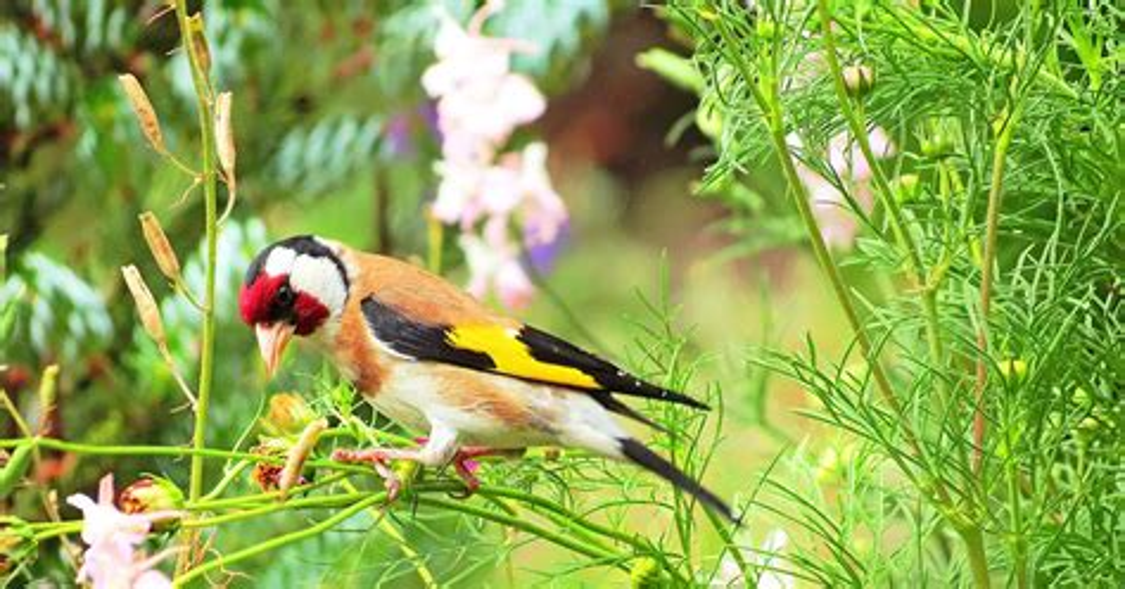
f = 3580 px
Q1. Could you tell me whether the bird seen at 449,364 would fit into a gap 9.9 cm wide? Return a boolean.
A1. true

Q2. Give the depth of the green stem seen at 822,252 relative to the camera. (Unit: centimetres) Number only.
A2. 75.3

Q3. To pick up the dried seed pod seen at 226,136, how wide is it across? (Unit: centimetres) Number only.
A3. 0.4

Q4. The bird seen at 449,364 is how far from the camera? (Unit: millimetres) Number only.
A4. 827

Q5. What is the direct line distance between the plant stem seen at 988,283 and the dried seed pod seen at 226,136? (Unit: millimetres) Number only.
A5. 164

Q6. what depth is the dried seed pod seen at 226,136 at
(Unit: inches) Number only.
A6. 29.8

